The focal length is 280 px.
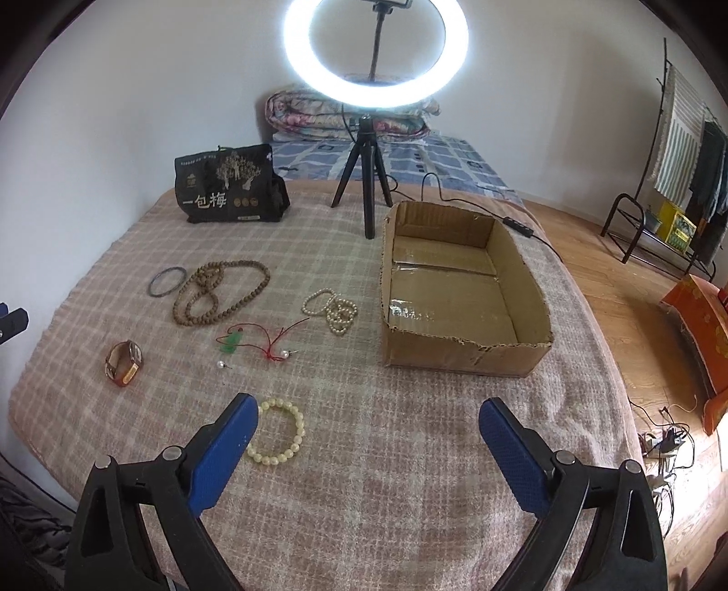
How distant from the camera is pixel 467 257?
0.397m

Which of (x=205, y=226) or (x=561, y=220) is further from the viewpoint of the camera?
(x=561, y=220)

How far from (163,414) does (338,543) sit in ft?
0.681

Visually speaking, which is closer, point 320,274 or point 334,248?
point 320,274

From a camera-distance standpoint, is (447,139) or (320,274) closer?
(320,274)

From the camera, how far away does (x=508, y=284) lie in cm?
33.7

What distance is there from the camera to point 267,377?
259 mm

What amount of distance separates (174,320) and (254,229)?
0.738 ft

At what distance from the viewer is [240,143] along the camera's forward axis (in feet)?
2.947

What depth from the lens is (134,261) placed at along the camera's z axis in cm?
38.9

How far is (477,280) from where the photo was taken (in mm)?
363

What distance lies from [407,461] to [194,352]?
25.0 centimetres

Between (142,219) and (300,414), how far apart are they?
26.02 inches

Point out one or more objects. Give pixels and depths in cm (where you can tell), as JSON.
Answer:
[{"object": "tripod", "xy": [368, 145], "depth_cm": 38.9}, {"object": "cream bracelet", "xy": [277, 436]}, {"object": "empty cardboard box", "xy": [460, 291], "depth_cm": 34.5}]

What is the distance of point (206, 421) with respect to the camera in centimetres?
22.0

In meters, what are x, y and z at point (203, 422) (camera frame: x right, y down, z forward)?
(-0.155, 0.101, 0.220)

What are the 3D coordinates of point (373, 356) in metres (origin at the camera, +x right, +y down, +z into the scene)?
(0.007, 0.041, 0.282)

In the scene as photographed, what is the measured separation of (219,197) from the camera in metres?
0.446
